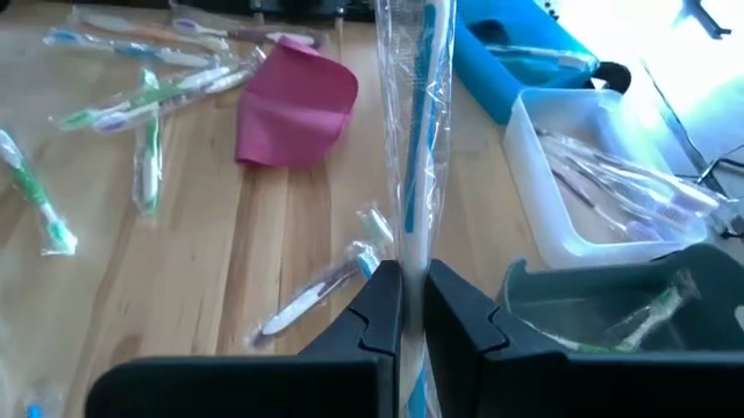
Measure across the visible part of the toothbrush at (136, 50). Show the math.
True size ≈ 19.6 cm
Edges: (48, 36), (212, 62)
Apparent size = sqrt((212 - 48)^2 + (62 - 36)^2) = 166 px
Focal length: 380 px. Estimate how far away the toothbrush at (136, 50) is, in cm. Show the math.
Distance = focal length * true size / apparent size = 380 * 19.6 / 166 = 44.9 cm
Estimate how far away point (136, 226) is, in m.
0.33
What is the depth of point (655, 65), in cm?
209.2
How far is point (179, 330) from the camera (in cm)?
29.2
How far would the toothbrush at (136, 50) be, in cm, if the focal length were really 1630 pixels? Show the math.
Distance = focal length * true size / apparent size = 1630 * 19.6 / 166 = 192.5 cm
